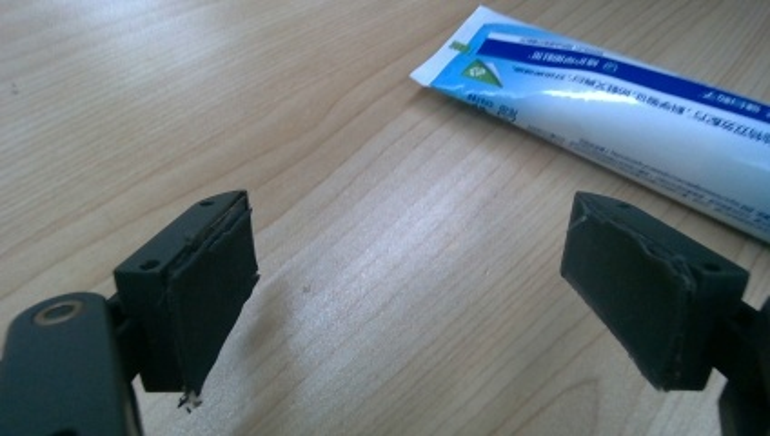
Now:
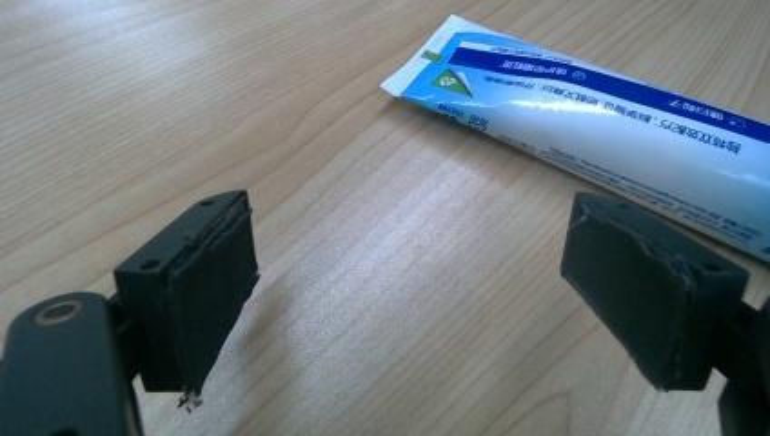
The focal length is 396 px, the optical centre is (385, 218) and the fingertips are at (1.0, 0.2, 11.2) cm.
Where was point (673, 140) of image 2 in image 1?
[707, 132]
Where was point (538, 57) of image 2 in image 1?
[568, 48]
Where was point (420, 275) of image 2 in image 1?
[449, 261]
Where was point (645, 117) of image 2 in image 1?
[679, 108]
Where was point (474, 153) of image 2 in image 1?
[503, 143]
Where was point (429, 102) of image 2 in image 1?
[458, 92]
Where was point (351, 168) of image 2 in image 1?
[380, 156]
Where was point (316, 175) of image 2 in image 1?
[346, 162]
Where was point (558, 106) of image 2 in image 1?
[589, 96]
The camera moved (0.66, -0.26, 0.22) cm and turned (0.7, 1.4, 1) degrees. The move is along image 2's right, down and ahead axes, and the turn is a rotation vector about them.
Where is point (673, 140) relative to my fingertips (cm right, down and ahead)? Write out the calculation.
Match in image 1: (707, 132)
Lens distortion: small
Without the rotation = (707, 132) rotated by (-0.7, -1.4, -1) degrees = (689, 133)
Disparity in x = 689 − 673 = 16 px
Pixels from centre = 689 − 385 = 304 px
Depth = (focal length × move right − pixels from centre × move ahead) ÷ disparity = (396 × 0.66 − 304 × 0.22) ÷ 16 = (261.36 − 66.88) ÷ 16 = 194.48 ÷ 16 = 12.2 cm
Right of the camera = (x − centre x) × depth ÷ focal length = (673 − 385) × 12.2 ÷ 396 = 8.9 cm
Down from the camera = (y − centre y) × depth ÷ focal length = (140 − 218) × 12.2 ÷ 396 = -2.4 cm
From the fingertips = (right, down, depth) − fingertips = (8.9, -2.4, 12.2) − (1.0, 0.2, 11.2) = (7.9, -2.6, 1.0) cm
If I closed now, would that point be between the fingertips? no
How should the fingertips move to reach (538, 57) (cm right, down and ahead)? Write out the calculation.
Match in image 1: (568, 48)
Lens distortion: small
Without the rotation = (568, 48) rotated by (-0.7, -1.4, -1) degrees = (553, 52)
Disparity in x = 553 − 538 = 15 px
Pixels from centre = 553 − 385 = 168 px
Depth = (focal length × move right − pixels from centre × move ahead) ÷ disparity = (396 × 0.66 − 168 × 0.22) ÷ 15 = (261.36 − 36.96) ÷ 15 = 224.4 ÷ 15 = 15.0 cm
Right of the camera = (x − centre x) × depth ÷ focal length = (538 − 385) × 15.0 ÷ 396 = 5.8 cm
Down from the camera = (y − centre y) × depth ÷ focal length = (57 − 218) × 15.0 ÷ 396 = -6.1 cm
From the fingertips = (right, down, depth) − fingertips = (5.8, -6.1, 15.0) − (1.0, 0.2, 11.2) = (4.8, -6.3, 3.8) cm
If I closed now, would that point be between the fingertips? no
